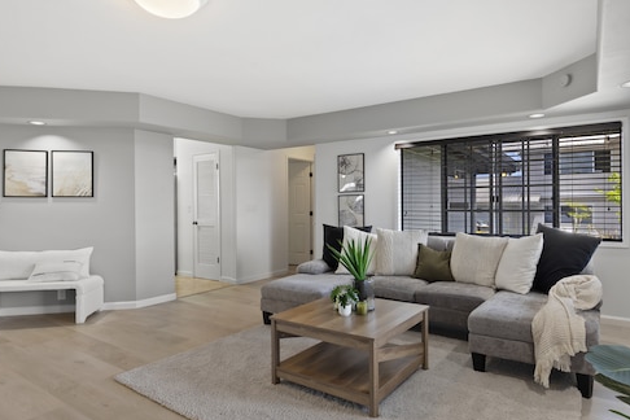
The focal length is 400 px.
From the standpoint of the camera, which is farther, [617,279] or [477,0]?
[617,279]

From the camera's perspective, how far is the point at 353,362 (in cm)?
278

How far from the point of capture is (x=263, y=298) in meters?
4.06

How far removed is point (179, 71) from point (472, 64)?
2.63 m

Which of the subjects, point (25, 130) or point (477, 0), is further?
point (25, 130)

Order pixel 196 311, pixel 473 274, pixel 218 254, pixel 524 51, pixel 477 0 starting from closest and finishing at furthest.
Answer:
pixel 477 0 < pixel 524 51 < pixel 473 274 < pixel 196 311 < pixel 218 254

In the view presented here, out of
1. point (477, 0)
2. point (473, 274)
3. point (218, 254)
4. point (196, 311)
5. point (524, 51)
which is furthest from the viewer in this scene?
point (218, 254)

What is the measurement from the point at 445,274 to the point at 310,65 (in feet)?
7.62

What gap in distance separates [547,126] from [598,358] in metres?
4.02

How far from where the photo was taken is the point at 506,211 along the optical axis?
4.41 meters

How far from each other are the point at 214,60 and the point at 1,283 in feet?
10.6

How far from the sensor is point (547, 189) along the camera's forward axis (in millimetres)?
4140

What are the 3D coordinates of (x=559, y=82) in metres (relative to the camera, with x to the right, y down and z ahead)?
(2.21, -1.15, 3.41)

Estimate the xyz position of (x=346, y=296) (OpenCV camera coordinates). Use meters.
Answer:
(0.23, 0.60, 2.79)

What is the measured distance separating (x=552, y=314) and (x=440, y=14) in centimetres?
209

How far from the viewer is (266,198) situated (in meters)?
6.69

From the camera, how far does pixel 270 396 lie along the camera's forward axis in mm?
2591

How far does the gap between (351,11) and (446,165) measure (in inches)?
113

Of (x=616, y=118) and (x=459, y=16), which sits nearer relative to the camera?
(x=459, y=16)

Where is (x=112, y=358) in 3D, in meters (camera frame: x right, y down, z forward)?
(-1.59, 1.18, 3.39)

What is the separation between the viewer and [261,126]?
5.70 metres

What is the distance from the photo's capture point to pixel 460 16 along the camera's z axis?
2.51 meters

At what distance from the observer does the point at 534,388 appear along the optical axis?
2.49 metres
